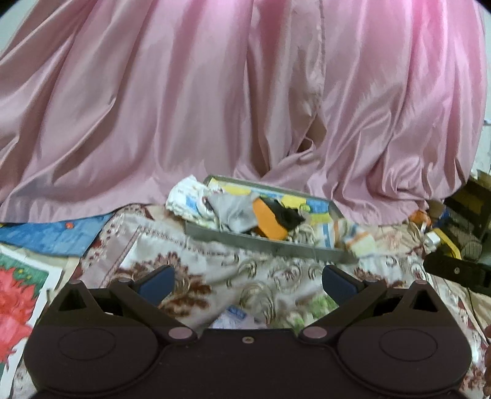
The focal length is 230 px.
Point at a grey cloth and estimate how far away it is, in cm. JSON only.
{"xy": [236, 212], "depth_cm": 40.4}
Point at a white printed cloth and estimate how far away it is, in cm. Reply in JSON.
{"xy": [184, 199], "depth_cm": 40.5}
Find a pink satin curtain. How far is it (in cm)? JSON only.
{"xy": [215, 107], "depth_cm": 54.9}
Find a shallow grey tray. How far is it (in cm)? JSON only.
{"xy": [267, 242], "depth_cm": 39.3}
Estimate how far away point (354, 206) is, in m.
0.654
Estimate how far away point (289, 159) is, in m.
0.648
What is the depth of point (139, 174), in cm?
52.0
